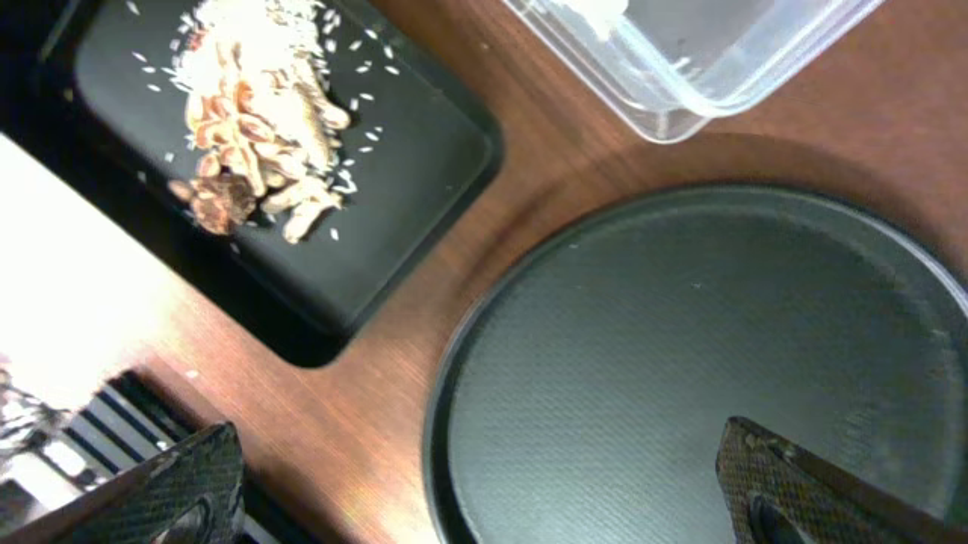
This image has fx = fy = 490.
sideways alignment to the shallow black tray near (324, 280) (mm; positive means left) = 105
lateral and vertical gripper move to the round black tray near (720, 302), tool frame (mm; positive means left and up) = (-147, -79)
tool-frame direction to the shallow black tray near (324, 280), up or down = down
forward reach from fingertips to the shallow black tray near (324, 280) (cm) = 21.4
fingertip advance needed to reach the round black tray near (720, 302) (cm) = 19.7
